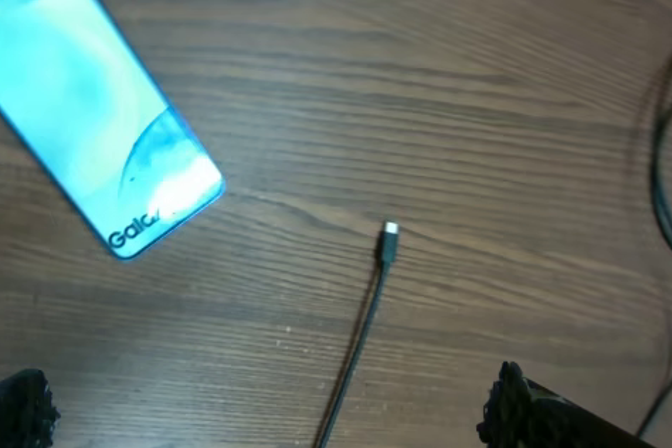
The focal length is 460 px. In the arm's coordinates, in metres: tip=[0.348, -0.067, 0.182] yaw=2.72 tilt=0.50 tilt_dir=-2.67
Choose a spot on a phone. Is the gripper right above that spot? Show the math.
Phone: at (26, 27)
Going straight down, the gripper lands at: (173, 266)
Error right in the picture ≈ -0.073 m
Error up in the picture ≈ 0.126 m
Picture right, in the arm's axes = (cos(yaw), sin(yaw)) = (cos(2.72), sin(2.72)) = (-0.912, 0.409)
Picture up, in the arm's axes = (-sin(yaw), cos(yaw)) = (-0.409, -0.912)
Move = error right * picture right + error up * picture up = -0.073 * (-0.912, 0.409) + 0.126 * (-0.409, -0.912) = (0.015, -0.145) m
New position = tip + move = (0.348, -0.067) + (0.015, -0.145) = (0.363, -0.212) m
Length of the move = sqrt(0.015^2 + (-0.145)^2) = 0.146 m
Lined up (within 0.02 m)? 0.146 >= 0.02, so no
